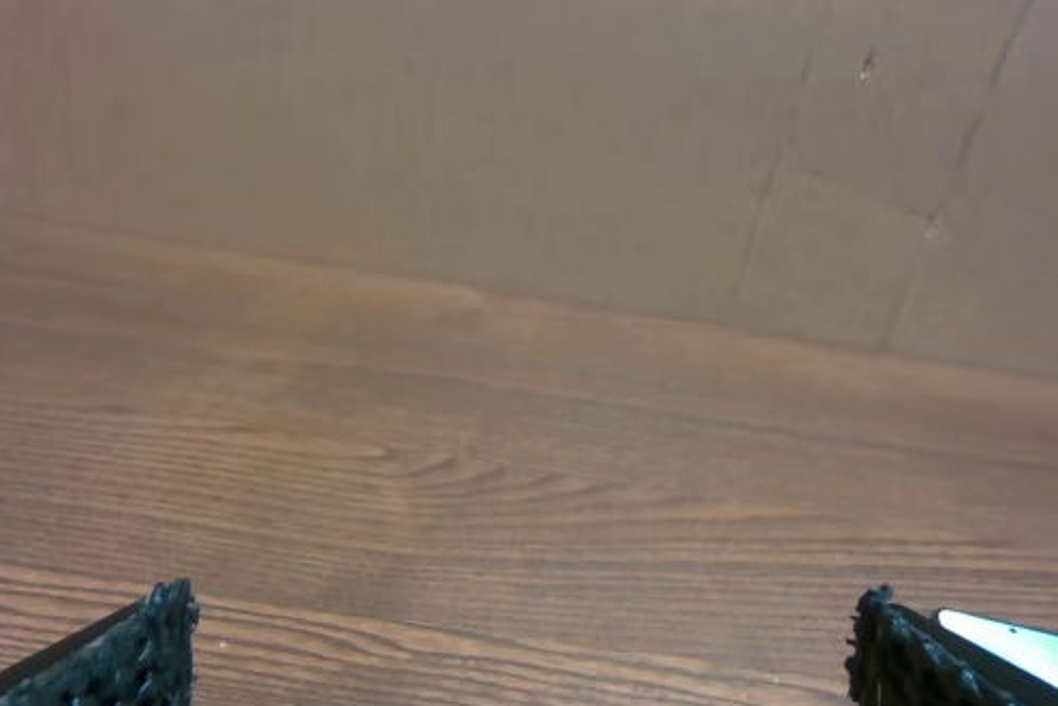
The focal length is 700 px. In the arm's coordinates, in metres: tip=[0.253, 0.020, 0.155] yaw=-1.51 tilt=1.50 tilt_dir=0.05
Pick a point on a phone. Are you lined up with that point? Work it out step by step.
Phone: at (1048, 653)
Where the gripper would land, going straight down: below the picture
Gap right in the picture ≈ 0.273 m
Gap up in the picture ≈ 0.153 m
Picture right, in the arm's axes = (cos(yaw), sin(yaw)) = (cos(-1.51), sin(-1.51)) = (0.061, -0.998)
Picture up, in the arm's axes = (-sin(yaw), cos(yaw)) = (0.998, 0.061)
Move = gap right · picture right + gap up · picture up = 0.273 · (0.061, -0.998) + 0.153 · (0.998, 0.061) = (0.169, -0.263) m
New position = tip + move = (0.253, 0.020) + (0.169, -0.263) = (0.422, -0.243) m
Distance to move = √(0.169² + (-0.263)²) = 0.313 m
Lined up (within 0.02 m)? 0.313 ≥ 0.02, so no
